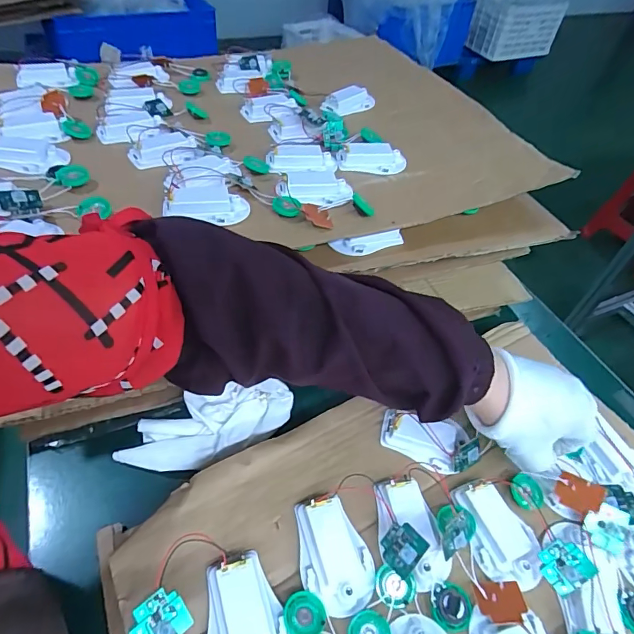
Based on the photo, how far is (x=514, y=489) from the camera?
35.5 cm

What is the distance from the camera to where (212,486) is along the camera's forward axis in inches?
13.21

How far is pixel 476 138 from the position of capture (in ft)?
1.759

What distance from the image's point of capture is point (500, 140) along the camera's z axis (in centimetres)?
52.4

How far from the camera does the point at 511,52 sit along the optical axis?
2317 millimetres

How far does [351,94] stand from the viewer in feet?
1.860

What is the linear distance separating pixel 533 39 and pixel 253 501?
9.222 ft

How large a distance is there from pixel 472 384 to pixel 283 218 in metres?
0.237

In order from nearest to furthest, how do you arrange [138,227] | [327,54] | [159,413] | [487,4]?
[138,227] → [159,413] → [327,54] → [487,4]

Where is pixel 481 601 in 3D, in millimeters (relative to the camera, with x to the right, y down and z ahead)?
(116, 200, 300)

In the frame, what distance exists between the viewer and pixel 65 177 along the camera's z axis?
1.339 feet

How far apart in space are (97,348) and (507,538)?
0.318m

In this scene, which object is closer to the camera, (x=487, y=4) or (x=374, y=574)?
(x=374, y=574)

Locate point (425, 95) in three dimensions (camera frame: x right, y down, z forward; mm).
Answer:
(147, -300, 583)

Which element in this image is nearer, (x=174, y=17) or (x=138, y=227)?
(x=138, y=227)

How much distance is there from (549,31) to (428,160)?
2.453 meters

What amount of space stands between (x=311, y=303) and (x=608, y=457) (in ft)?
1.011

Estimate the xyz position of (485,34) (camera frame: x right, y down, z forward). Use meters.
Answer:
(0.872, -1.465, 2.229)

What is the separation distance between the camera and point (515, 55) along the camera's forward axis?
235.1cm

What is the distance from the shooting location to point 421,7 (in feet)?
6.623

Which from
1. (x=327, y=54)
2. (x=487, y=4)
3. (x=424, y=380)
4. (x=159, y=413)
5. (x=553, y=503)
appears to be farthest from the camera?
(x=487, y=4)

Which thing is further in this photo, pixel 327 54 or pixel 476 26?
pixel 476 26

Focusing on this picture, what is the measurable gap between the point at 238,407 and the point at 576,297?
4.312 feet
